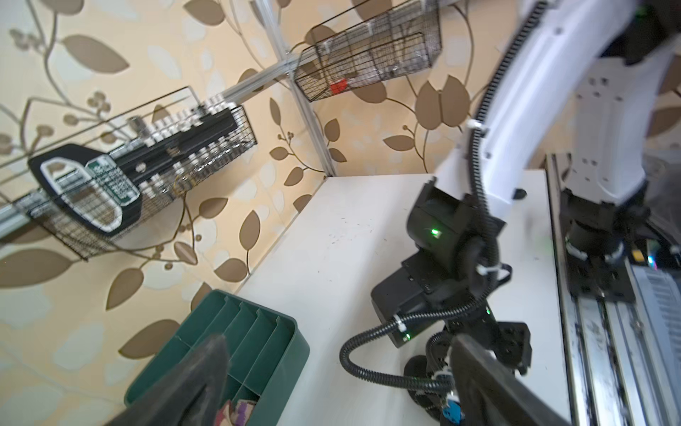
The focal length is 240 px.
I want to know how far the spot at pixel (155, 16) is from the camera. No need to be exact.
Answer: 52cm.
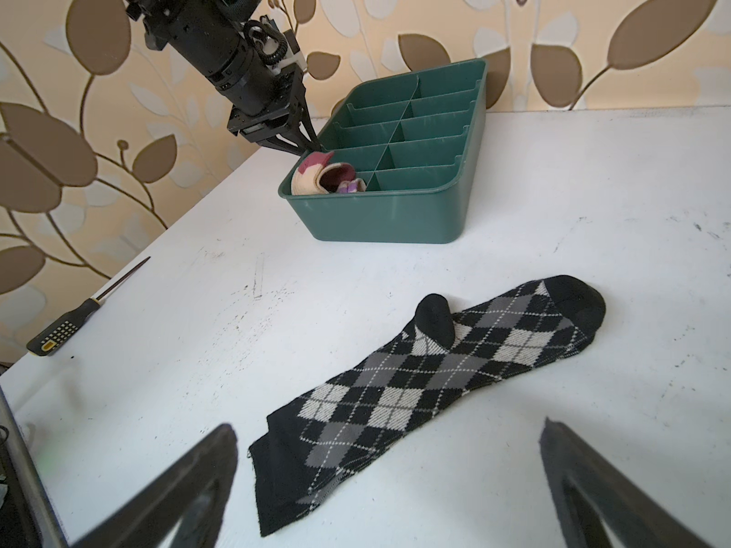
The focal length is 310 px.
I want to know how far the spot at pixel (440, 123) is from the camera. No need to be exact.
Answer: 43cm.
